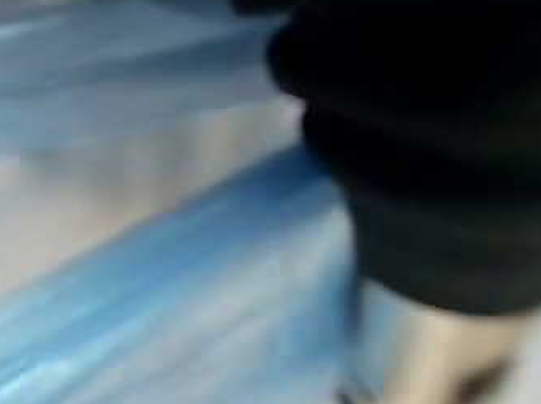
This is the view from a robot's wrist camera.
What's the camera depth reading for the point at 380,119? In centimetres, please.
Answer:
7.9
Camera-to-point at 418,309 range? In centimetres, please.
Answer:
11.0
Depth estimate for the point at 432,292, please. In centimetres, please.
Answer:
11.0
Could you tell me how far apart the point at 294,90 and the point at 350,203 really are? In centimetres, please.
Answer:
2.3
Tell me the distance from the viewpoint to the point at 350,203. In centimetres, please.
Answer:
9.4
Estimate depth: the point at 286,187. In centimetres, please.
Answer:
14.6
How far do you reckon the point at 475,378 is from the point at 286,187? In centimetres, please.
Answer:
6.4
Please give distance of the point at 432,292 from the point at 380,119. In centimetres, please.
Answer:
4.7
